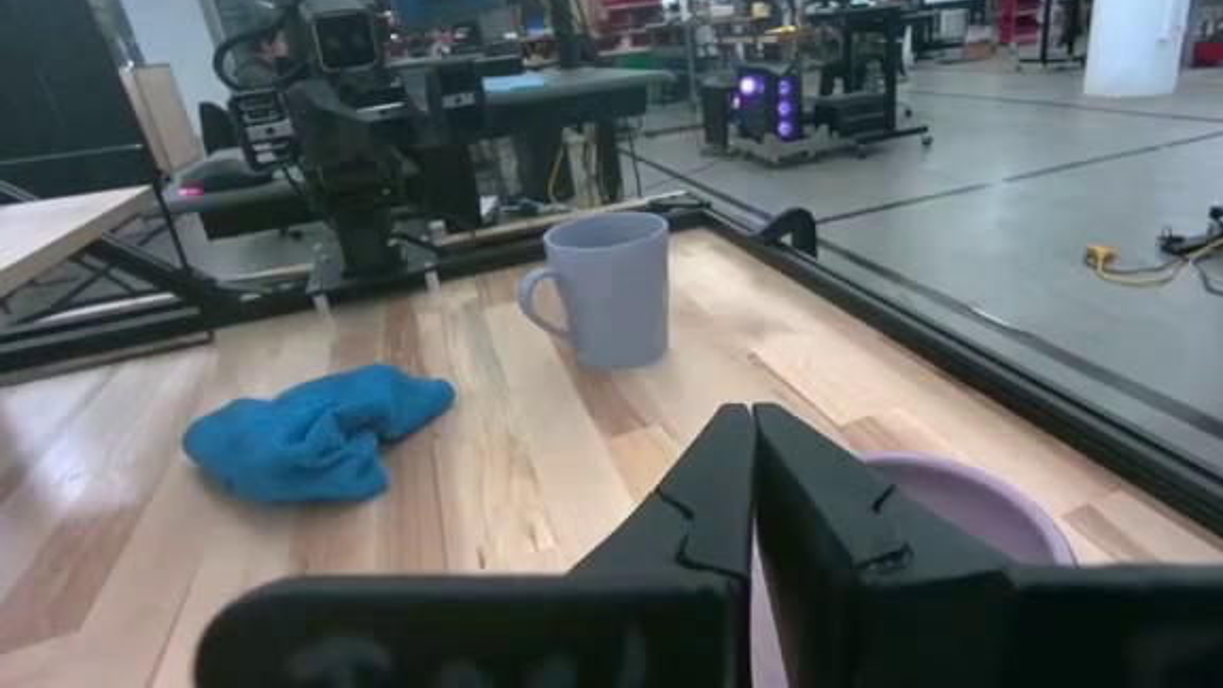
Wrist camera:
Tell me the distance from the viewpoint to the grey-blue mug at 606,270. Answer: Approximately 0.46 m
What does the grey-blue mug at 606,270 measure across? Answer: Approximately 0.10 m
